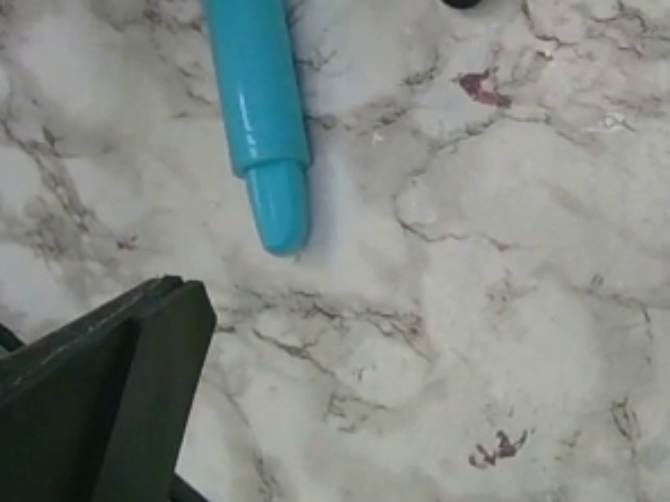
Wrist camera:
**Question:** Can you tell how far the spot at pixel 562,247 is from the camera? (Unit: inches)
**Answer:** roughly 12.1 inches

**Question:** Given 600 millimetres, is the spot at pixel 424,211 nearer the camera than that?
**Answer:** yes

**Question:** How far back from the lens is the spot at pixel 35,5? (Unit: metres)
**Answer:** roughly 0.516 metres

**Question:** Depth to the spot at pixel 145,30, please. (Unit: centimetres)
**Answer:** roughly 45.6 centimetres

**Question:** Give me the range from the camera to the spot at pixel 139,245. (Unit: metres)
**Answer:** roughly 0.446 metres

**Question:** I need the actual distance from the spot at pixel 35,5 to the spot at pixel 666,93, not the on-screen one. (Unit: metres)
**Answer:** roughly 0.370 metres

